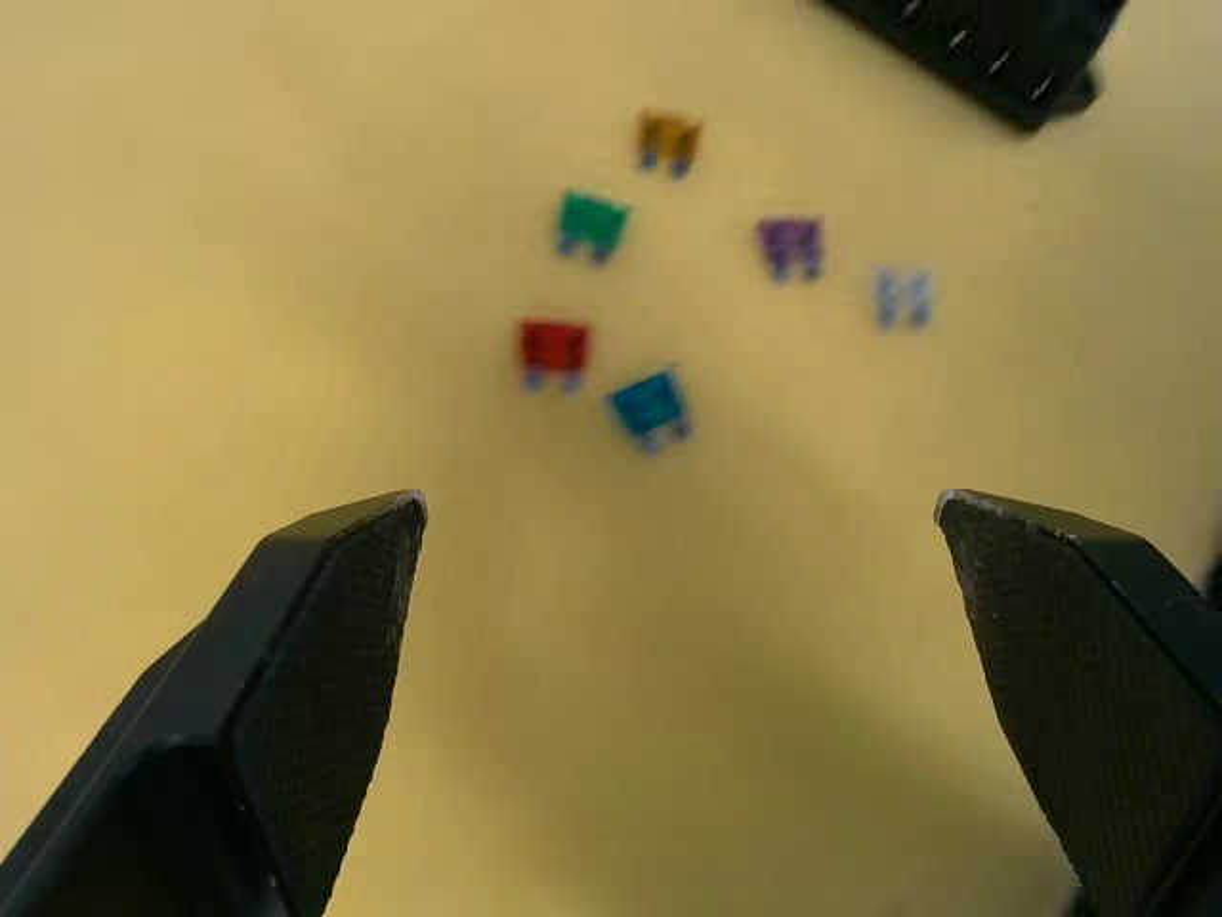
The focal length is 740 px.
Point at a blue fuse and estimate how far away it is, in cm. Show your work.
Position in the image: (652, 409)
Endpoints: (625, 426), (681, 402)
Apparent span = sqrt((681 - 625)**2 + (426 - 402)**2) = 61 px
True span ~ 1.6 cm
Distance = focal length * true span / apparent span = 740 * 1.6 / 61 = 19.4 cm
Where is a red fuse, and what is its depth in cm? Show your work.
Position in the image: (554, 344)
Endpoints: (522, 353), (587, 357)
Apparent span = sqrt((587 - 522)**2 + (357 - 353)**2) = 65 px
True span ~ 1.7 cm
Distance = focal length * true span / apparent span = 740 * 1.7 / 65 = 19.4 cm
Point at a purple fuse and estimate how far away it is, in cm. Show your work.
Position in the image: (791, 239)
Endpoints: (764, 250), (821, 250)
Apparent span = 821 - 764 = 57 px
True span ~ 1.7 cm
Distance = focal length * true span / apparent span = 740 * 1.7 / 57 = 22.1 cm
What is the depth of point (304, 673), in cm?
6.4
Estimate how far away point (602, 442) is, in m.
0.19
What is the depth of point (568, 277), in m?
0.20
